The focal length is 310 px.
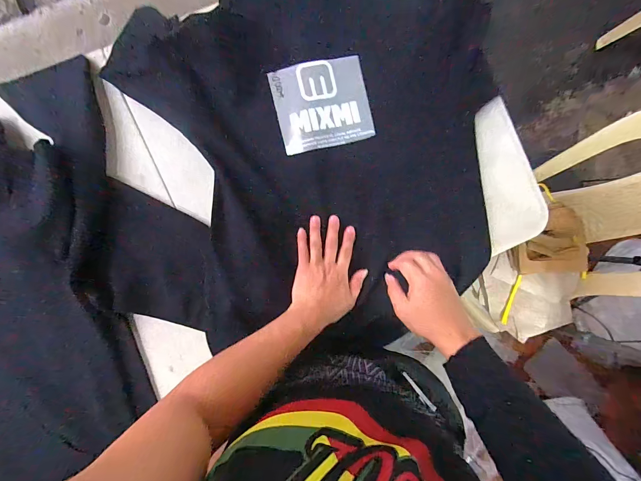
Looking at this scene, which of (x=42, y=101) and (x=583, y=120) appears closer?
(x=42, y=101)

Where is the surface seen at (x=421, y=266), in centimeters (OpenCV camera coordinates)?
(14.1, 3.6, 42.7)

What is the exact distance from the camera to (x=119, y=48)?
0.515 m

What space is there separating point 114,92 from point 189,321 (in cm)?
40.6

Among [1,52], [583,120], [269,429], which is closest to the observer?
[269,429]

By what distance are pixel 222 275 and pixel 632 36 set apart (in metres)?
2.072

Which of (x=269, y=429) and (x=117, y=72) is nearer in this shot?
(x=269, y=429)

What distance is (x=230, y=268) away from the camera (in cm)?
51.0

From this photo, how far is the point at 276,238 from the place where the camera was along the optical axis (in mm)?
517

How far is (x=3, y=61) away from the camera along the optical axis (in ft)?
3.889

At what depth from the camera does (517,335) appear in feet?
2.871

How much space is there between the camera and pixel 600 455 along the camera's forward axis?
96.8 centimetres

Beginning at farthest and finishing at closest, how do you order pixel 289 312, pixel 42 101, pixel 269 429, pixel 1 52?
1. pixel 1 52
2. pixel 42 101
3. pixel 289 312
4. pixel 269 429

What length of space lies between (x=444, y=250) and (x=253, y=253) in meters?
0.347

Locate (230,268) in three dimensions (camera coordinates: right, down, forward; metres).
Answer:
(-0.149, 0.047, 0.510)

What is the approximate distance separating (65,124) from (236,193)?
30.1 centimetres

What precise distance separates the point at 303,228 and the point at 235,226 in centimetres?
11.5

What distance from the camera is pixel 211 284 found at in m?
0.510

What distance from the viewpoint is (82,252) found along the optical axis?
50.1 cm

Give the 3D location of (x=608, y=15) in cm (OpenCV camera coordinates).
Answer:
(138.1, -107.9, 146.6)

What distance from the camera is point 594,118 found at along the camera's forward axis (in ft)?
5.347

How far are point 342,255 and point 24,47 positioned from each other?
1591 mm

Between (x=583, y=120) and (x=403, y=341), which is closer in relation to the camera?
(x=403, y=341)
